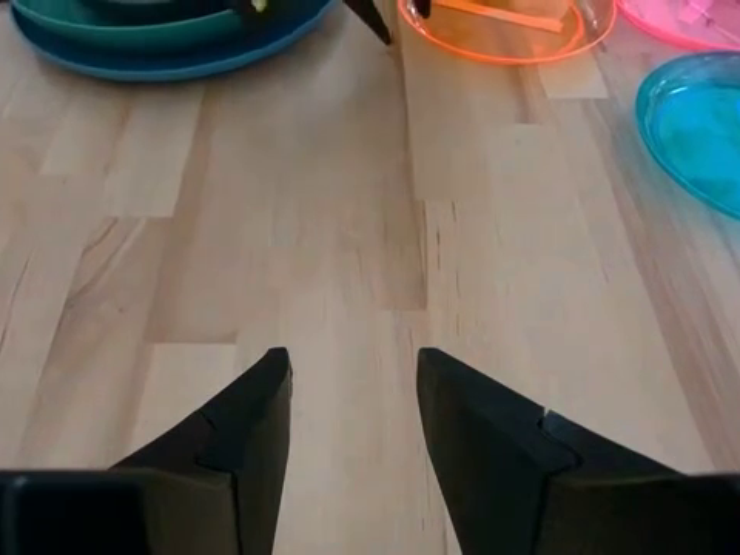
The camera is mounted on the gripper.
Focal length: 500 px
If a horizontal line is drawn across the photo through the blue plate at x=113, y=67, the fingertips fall below it.
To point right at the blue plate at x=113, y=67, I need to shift 14.7 centimeters left and 7.2 centimeters up.
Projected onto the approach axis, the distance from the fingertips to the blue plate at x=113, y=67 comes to 26.9 centimeters.
